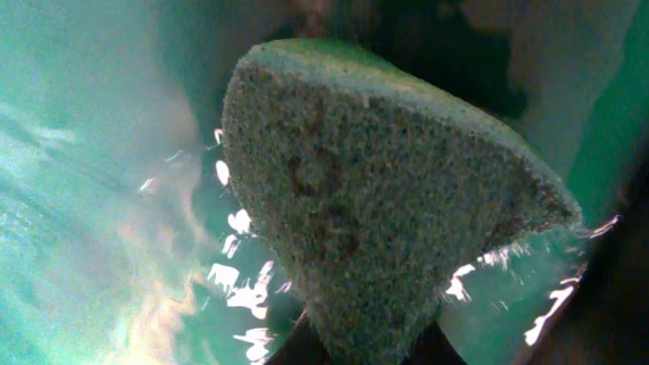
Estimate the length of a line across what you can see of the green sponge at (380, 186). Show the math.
True size ≈ 5.3 cm
Opposite edges: (268, 43), (450, 274)
Size in the image = √((450 - 268)² + (274 - 43)²) = 294 px
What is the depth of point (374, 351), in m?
0.06
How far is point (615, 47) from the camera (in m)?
0.08
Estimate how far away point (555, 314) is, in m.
0.11
